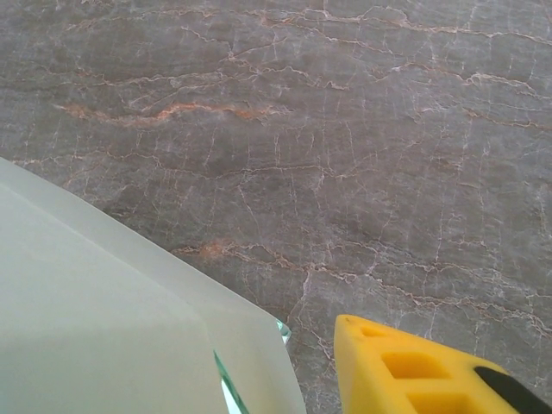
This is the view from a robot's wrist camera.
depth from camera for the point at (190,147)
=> 238 mm.
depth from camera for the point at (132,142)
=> 246 mm.
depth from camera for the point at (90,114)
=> 261 mm.
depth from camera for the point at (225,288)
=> 201 mm.
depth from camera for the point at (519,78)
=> 220 mm.
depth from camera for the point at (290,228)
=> 208 mm.
